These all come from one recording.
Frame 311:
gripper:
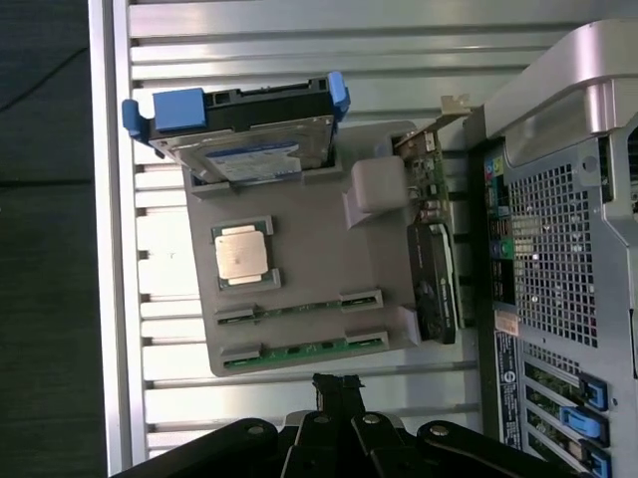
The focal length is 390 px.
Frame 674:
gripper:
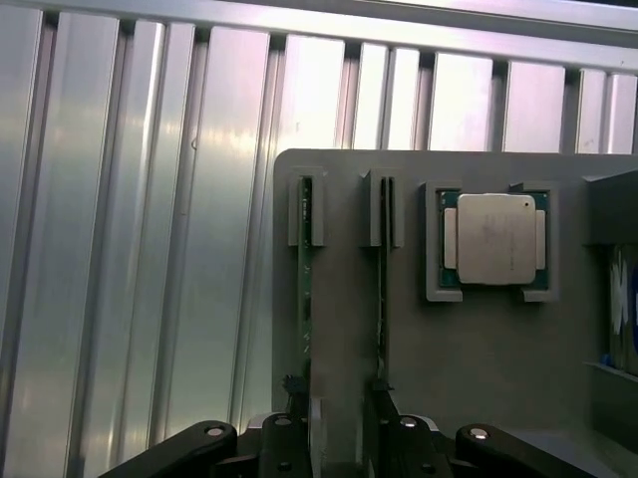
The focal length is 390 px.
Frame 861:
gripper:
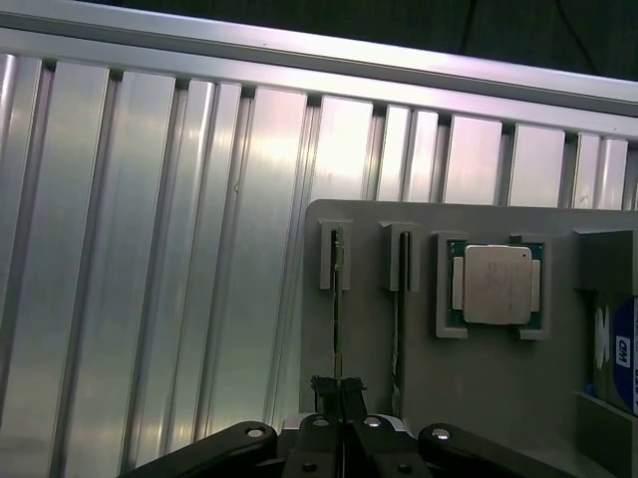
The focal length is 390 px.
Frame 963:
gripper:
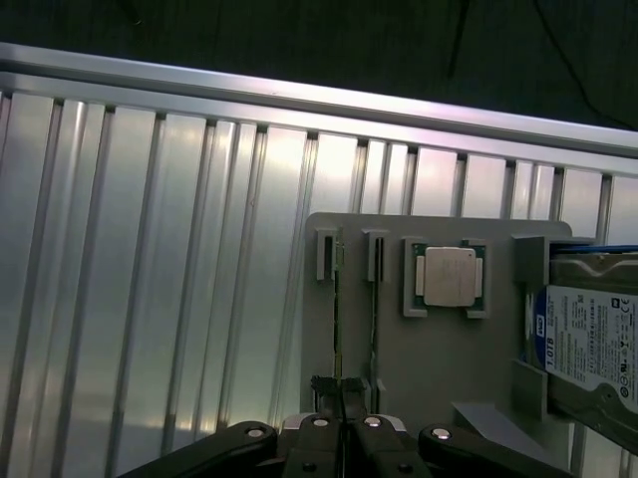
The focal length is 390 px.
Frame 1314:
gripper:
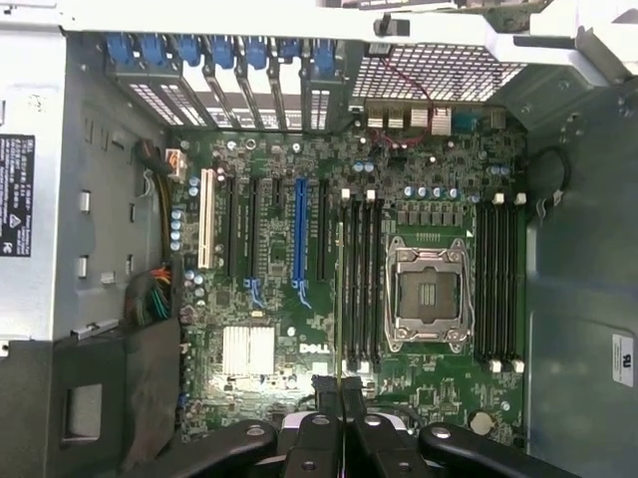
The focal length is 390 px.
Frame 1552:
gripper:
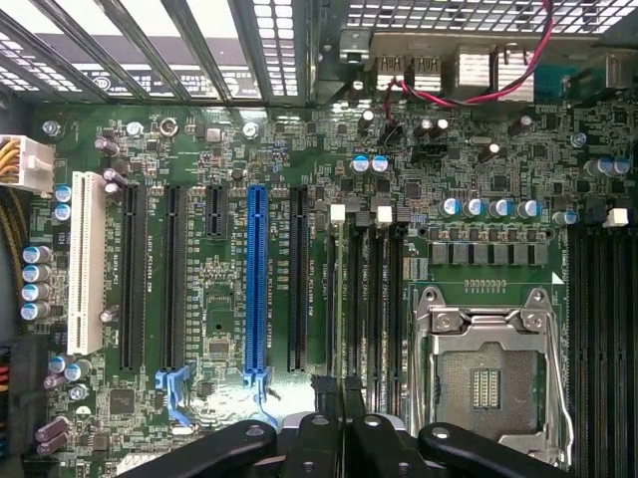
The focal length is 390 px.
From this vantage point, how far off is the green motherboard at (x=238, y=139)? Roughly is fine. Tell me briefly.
It's roughly 20 centimetres from the lens.
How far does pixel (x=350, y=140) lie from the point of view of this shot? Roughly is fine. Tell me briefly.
Depth: 20 centimetres.
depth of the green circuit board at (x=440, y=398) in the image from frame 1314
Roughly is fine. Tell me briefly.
Looks like 35 centimetres.
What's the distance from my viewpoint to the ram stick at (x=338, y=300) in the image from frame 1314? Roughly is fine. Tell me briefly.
Roughly 33 centimetres.
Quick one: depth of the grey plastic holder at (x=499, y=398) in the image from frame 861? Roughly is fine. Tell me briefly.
Roughly 23 centimetres from the viewpoint.
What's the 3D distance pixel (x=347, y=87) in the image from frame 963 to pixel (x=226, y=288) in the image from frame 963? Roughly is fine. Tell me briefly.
Best guess: 98 centimetres.
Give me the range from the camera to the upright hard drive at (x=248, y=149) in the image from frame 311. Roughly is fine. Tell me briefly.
It's about 25 centimetres away.
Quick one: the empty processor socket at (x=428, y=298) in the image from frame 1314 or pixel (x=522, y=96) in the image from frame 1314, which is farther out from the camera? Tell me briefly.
Probably the empty processor socket at (x=428, y=298) in the image from frame 1314.
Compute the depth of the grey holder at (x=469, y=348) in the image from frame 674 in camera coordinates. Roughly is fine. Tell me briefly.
20 centimetres.
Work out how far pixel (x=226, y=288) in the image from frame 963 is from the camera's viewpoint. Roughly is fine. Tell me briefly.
30 centimetres from the camera.
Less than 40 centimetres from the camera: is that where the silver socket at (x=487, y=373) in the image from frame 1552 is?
Yes.
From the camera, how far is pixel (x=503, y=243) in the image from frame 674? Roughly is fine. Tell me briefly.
That's 18 centimetres.
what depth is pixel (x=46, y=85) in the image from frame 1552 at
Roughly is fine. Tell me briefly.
18 centimetres or so.
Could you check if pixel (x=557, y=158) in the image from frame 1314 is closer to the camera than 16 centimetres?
No.
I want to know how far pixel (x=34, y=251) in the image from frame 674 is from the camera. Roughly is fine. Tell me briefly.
20 centimetres.
